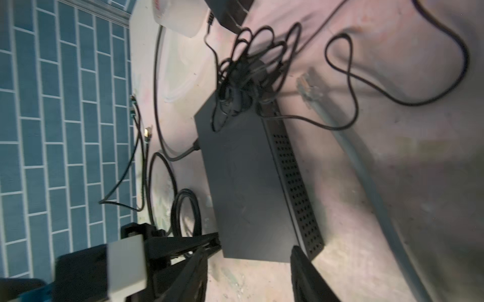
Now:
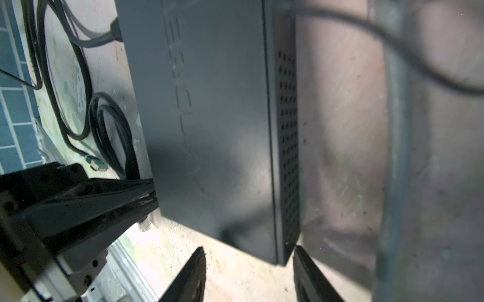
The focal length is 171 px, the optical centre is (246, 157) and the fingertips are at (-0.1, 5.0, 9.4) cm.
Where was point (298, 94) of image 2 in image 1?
[293, 147]
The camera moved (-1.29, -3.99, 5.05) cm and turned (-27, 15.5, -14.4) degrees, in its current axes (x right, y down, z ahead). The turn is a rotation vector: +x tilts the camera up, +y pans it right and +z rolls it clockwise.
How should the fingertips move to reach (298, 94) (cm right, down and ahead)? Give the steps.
Match in image 1: (293, 147)
Lens distortion: small
Without the rotation = (293, 147) rotated by (27, -15.5, 14.4) degrees = (260, 68)
Shift in x = 260 - 298 = -38 px
Pixels from centre = 260 - 246 = 14 px
Depth = (focal length * move right - pixels from centre * move ahead) / shift = (171 * (-1.29) - 14 * 5.05) / (-38) = (-220.59 - 70.7) / (-38) = -291.29 / (-38) = 7.7 cm
Right of the camera = (x - centre x) * depth / focal length = (298 - 246) * 7.7 / 171 = 2.3 cm
Down from the camera = (y - centre y) * depth / focal length = (94 - 157) * 7.7 / 171 = -2.8 cm
From the fingertips = (right, down, depth) - fingertips = (2.3, -2.8, 7.7) - (-0.1, 5.0, 9.4) = (2.4, -7.8, -1.7) cm
Is that point where the fingertips would close? no
